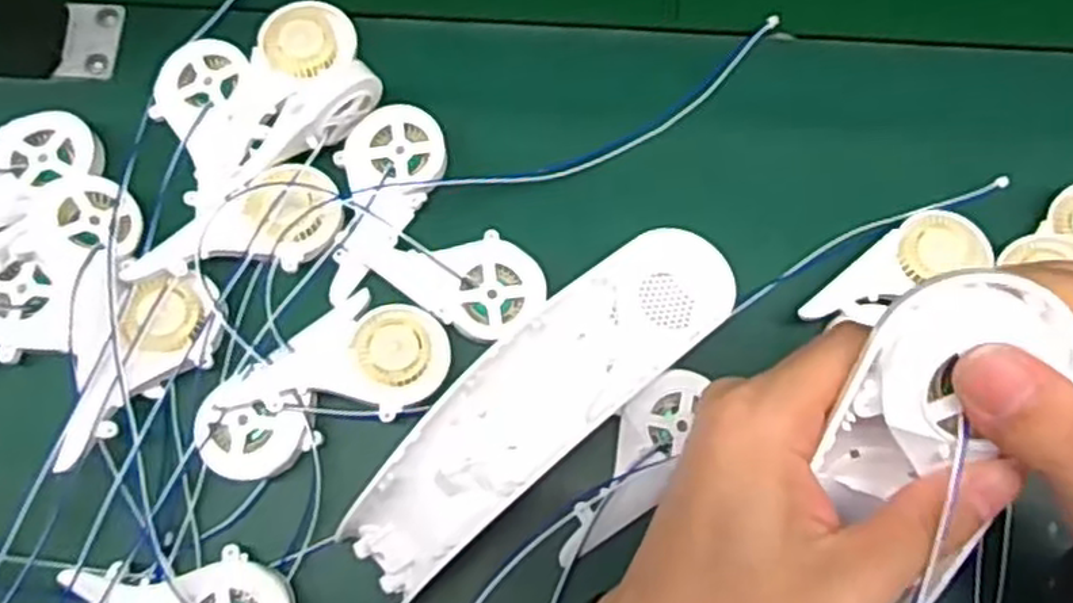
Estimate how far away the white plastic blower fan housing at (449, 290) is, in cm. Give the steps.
Opposite edges: (386, 250), (508, 332)
True span ≈ 6.5 cm
Span in the image = sqrt((508 - 386)^2 + (332 - 250)^2) = 147 px
Focal length ≈ 870 px
Distance = focal length * true span / span in the image = 870 * 6.5 / 147 = 38.5 cm
